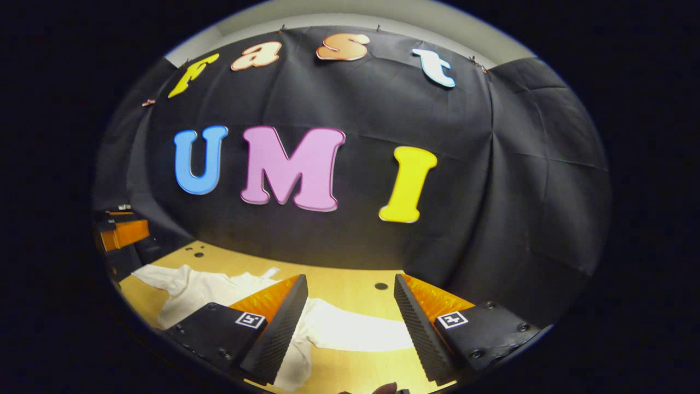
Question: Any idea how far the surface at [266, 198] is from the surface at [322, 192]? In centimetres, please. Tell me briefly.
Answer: The distance is about 21.5 centimetres.

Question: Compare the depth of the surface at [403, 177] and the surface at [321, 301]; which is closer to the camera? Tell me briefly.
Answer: The surface at [321, 301] is in front.

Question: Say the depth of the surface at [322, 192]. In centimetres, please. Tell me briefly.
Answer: Roughly 60.0 centimetres.

